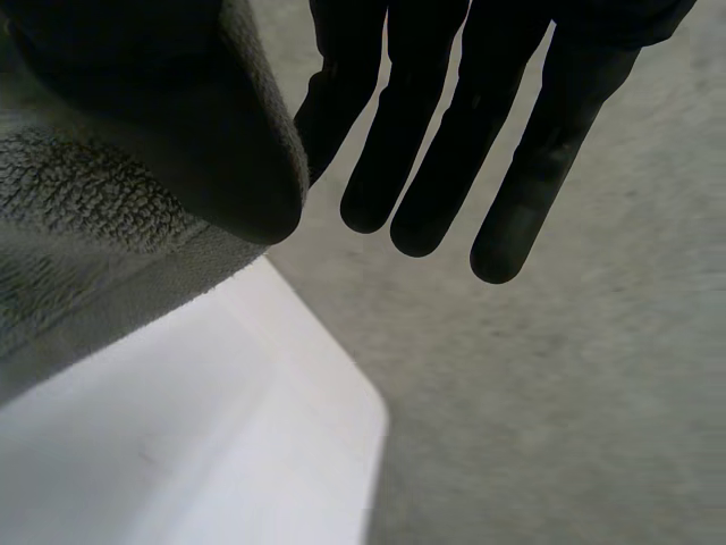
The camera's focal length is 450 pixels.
Prompt: Give the depth of the point at x=243, y=429 relative to the camera. I need it in centimetres.
Response: 43.8

Prompt: Give the depth of the point at x=155, y=509 relative to the camera. I need it in centimetres.
Response: 32.3

Prompt: Give the depth of the point at x=444, y=500 relative to the camera. I need it in centimetres.
Response: 76.9

Prompt: Give the depth of the point at x=540, y=516 relative to the camera. I need it in centimetres.
Response: 74.3

Prompt: Give the depth of the point at x=94, y=474 relative to the camera. I need it in centimetres.
Response: 30.5

Prompt: Give the depth of the point at x=193, y=514 relative to the camera. I need it in centimetres.
Response: 34.3

Prompt: Please tell me the depth of the point at x=650, y=169 as seen from the camera. I need it in centimetres.
Response: 57.1

Prompt: If you measured straight from the point at x=94, y=474 to the point at x=243, y=429 with a ruler, what would you get? I need it in centimetres.
Response: 15.1

